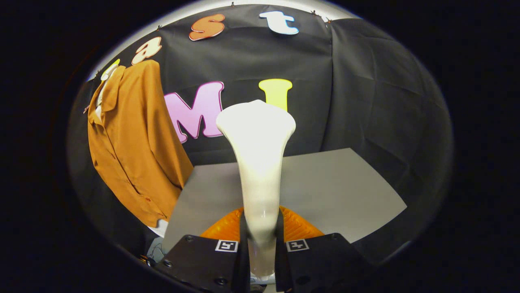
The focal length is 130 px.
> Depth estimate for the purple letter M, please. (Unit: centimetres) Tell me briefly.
Around 55.5 cm.
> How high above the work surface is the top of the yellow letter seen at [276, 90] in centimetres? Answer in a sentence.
Its top is 24.2 cm up.
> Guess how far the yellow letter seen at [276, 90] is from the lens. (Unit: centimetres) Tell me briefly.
57.1 cm.
